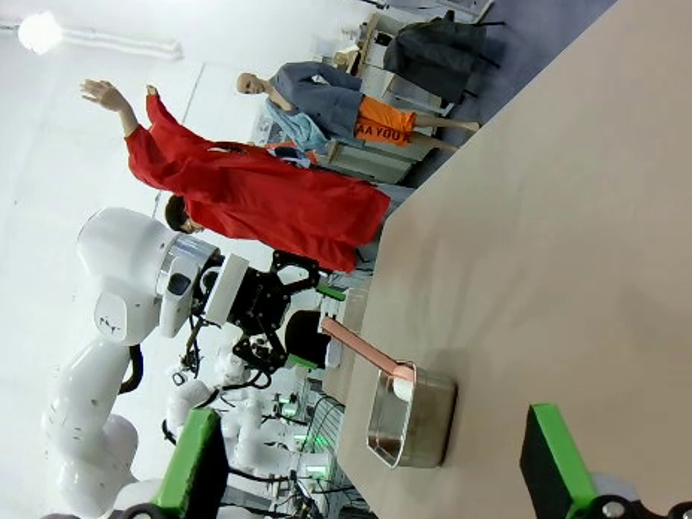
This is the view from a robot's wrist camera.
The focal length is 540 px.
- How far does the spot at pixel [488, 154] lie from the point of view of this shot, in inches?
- It's about 27.3 inches away.
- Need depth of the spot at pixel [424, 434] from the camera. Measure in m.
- About 0.573 meters.
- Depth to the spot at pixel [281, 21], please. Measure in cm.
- Its depth is about 392.9 centimeters.
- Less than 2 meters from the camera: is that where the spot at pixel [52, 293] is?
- No.
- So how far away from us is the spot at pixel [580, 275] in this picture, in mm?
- Maybe 406 millimeters.
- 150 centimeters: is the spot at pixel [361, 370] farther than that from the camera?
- No.
